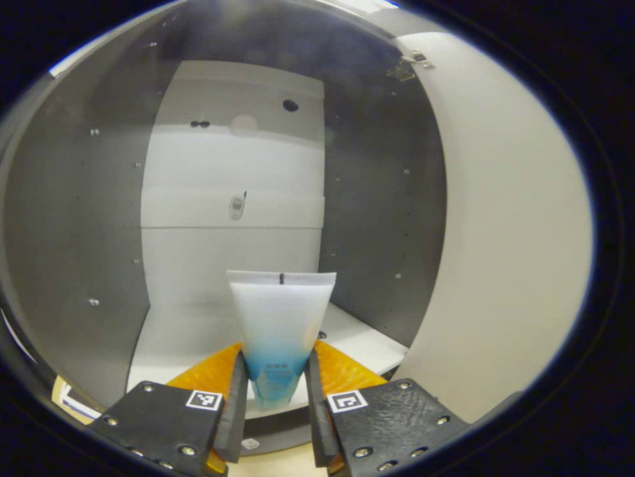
(1) Find the real distance, not the image one, between point (285, 202) and point (380, 119). Roughly is fine. Don't use digits.
Solution: Twenty-seven centimetres.
(2) Work out how far point (285, 202) is from the camera's viewpoint. Roughly is fine. Don't use digits.
Solution: Forty-four centimetres.
(3) What's the difference between how far point (378, 203) is and how far point (303, 332) is from the camera? Roughly is fine. Don't use digits.
Solution: Twenty-seven centimetres.
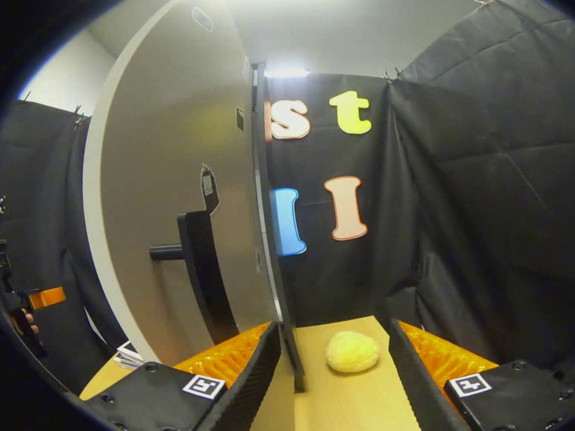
(4) Find the real distance, not the image one, between point (387, 152) and point (381, 256). Roughly is fine. Don't use digits.
Solution: Fifty-five centimetres.
(5) Work out how far point (311, 315) is from the camera's viewpoint. Roughly is fine. Don't use digits.
Solution: Ninety-three centimetres.
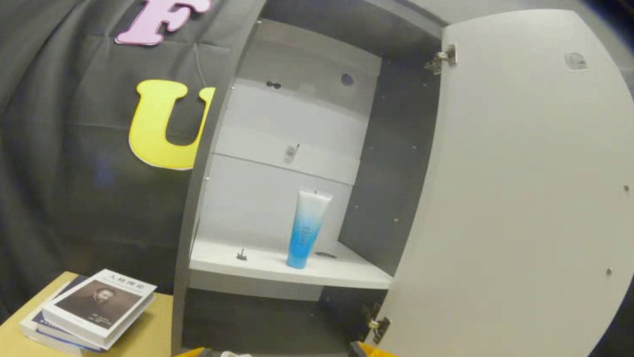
(6) Find the real distance, not the image one, between point (181, 137) and point (474, 123). Roughly is fine. Don't use digits.
Solution: Eighty-seven centimetres.
(7) Work out how far point (512, 264) is from the camera's viewpoint. Roughly is fine. Don't use digits.
Solution: Twenty-nine centimetres.
